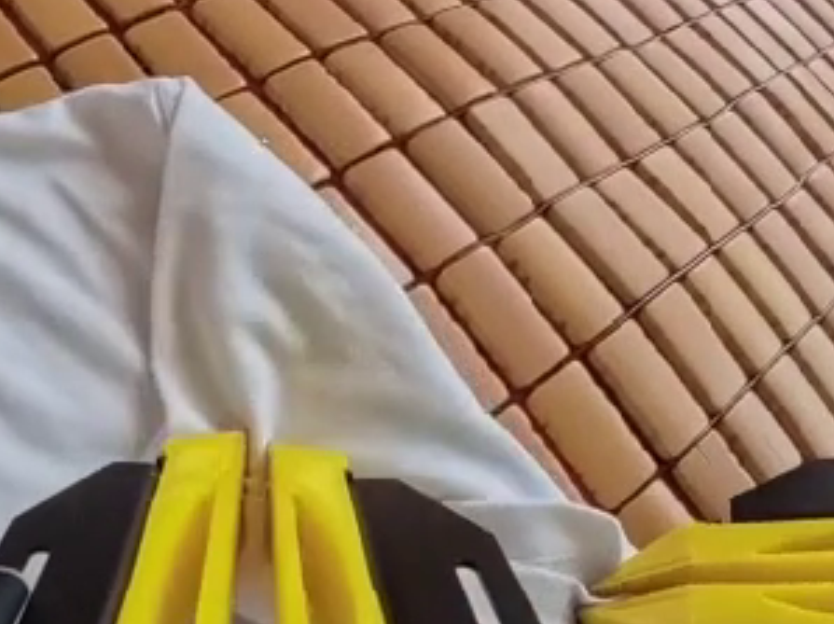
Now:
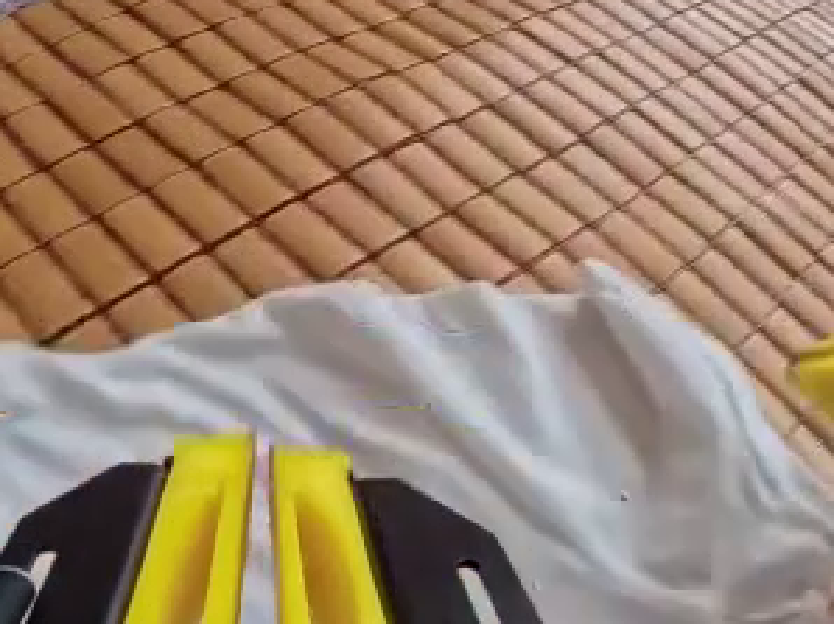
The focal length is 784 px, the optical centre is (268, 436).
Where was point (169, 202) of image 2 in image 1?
out of view
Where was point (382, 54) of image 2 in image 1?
out of view
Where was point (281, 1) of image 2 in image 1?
out of view
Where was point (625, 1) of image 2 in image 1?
out of view
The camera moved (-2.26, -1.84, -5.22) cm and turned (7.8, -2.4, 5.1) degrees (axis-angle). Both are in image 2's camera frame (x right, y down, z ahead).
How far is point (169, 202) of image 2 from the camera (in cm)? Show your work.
Same point in image 1: out of view, so can't triangulate
Depth ≈ 28.8 cm
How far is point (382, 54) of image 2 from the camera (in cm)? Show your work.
Same point in image 1: out of view, so can't triangulate
Depth ≈ 34.2 cm
